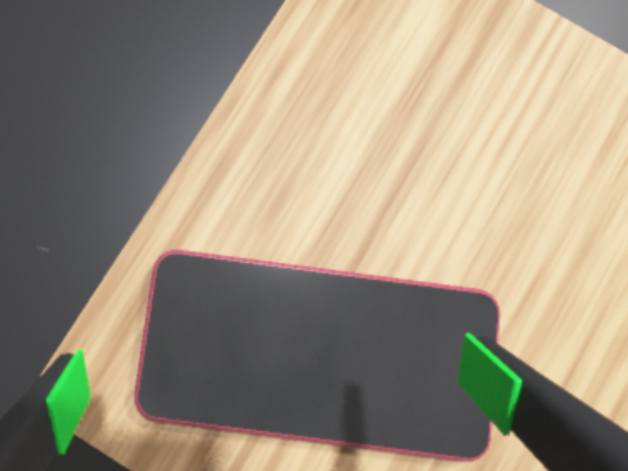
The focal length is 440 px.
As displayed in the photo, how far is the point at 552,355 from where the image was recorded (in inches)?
8.48

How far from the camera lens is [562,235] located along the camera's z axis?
226 mm

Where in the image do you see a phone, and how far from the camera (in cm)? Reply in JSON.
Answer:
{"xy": [312, 355], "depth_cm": 18.5}

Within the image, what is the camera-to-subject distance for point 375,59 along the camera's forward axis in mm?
224

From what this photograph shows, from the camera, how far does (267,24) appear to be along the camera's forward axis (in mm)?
217

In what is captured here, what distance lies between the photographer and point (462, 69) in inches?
9.11

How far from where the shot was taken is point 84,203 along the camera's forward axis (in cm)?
18.5

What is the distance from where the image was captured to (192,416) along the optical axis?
0.17m

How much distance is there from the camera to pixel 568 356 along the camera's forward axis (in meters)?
0.22
